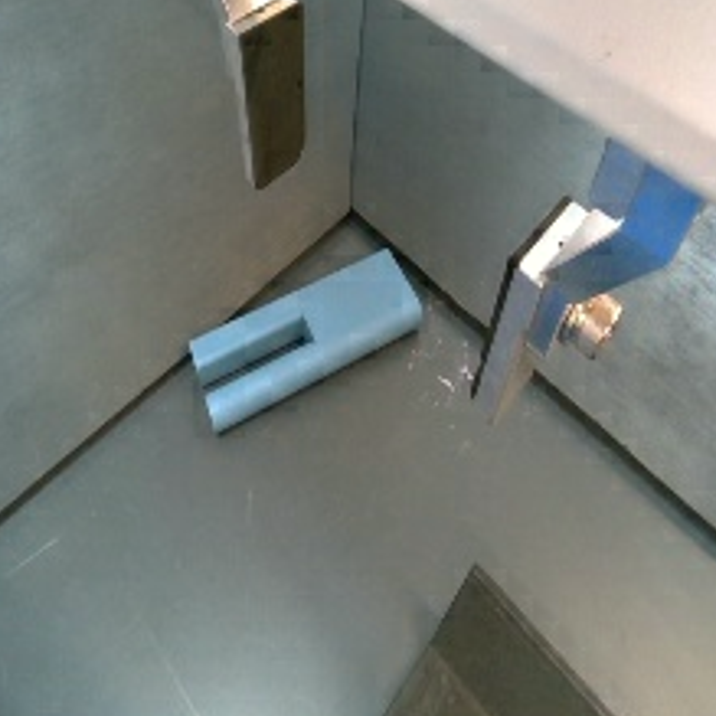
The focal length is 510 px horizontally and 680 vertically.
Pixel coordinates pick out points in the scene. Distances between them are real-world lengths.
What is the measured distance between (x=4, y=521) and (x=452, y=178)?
0.333 metres

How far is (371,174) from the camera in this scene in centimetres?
40.3

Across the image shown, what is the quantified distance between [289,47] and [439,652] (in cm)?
22.1

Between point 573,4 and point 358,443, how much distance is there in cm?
27.2

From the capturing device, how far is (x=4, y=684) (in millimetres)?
251

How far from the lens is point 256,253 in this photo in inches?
14.44

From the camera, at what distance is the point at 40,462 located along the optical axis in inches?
11.62

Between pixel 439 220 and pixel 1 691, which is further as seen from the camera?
pixel 439 220

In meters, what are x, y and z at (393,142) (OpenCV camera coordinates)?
(0.027, -0.125, 0.396)

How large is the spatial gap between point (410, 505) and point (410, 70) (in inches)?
9.68

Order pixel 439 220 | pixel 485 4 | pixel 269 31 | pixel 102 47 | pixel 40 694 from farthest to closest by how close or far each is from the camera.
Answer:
pixel 439 220
pixel 102 47
pixel 40 694
pixel 269 31
pixel 485 4

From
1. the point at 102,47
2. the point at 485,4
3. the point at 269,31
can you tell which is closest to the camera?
the point at 485,4

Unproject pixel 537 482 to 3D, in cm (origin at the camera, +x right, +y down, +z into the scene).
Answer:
(10.9, 5.7, 31.4)

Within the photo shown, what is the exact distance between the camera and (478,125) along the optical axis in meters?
0.364

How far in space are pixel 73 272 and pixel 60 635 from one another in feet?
0.509

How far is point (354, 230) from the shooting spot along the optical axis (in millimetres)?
411

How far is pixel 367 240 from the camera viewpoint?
1.334 feet

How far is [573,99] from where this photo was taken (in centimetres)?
6.7

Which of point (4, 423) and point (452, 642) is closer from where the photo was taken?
point (452, 642)

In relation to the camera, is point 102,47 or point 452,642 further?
point 102,47

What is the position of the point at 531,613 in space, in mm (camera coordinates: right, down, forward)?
(93, 103, 277)

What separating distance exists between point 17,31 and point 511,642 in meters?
0.360

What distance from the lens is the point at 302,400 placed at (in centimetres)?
33.6
